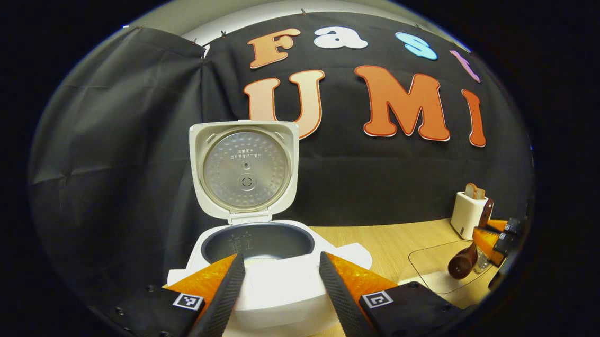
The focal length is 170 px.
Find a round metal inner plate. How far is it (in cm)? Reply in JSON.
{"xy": [245, 172], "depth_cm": 36.5}
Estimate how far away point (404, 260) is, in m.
0.356
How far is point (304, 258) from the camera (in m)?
0.173
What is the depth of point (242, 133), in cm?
33.2
